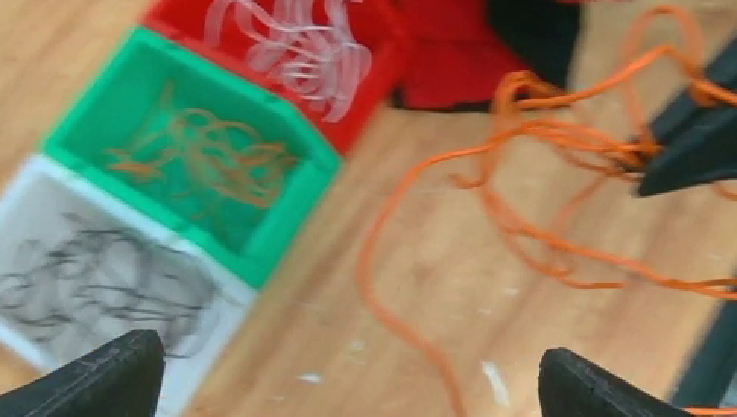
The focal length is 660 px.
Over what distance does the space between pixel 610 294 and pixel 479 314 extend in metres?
0.10

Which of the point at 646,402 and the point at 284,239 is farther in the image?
the point at 284,239

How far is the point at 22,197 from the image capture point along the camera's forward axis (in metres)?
0.45

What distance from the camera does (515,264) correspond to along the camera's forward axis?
516 mm

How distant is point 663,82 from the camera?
575 millimetres

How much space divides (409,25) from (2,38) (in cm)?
36.1

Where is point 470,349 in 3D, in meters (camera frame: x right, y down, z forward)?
(0.077, 0.107, 0.491)

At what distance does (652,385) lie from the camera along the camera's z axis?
48.2 cm

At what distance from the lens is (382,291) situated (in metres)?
0.51

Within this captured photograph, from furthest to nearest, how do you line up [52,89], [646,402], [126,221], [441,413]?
[52,89]
[441,413]
[126,221]
[646,402]

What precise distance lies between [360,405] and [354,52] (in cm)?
27.5

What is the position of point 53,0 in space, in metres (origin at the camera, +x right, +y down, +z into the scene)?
(-0.285, -0.187, 0.603)

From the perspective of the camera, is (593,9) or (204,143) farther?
(593,9)

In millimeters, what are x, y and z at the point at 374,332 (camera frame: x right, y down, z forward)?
(4, 95, 495)

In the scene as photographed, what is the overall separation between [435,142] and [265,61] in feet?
0.50

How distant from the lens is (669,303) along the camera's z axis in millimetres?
505

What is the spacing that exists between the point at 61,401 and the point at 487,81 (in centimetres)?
50.3

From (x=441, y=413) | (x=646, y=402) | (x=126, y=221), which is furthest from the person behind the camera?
(x=441, y=413)

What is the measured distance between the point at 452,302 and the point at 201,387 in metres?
0.20

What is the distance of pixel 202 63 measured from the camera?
1.602 feet

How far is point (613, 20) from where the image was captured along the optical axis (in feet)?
1.96

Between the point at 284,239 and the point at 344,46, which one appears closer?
the point at 284,239

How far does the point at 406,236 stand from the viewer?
0.52 metres
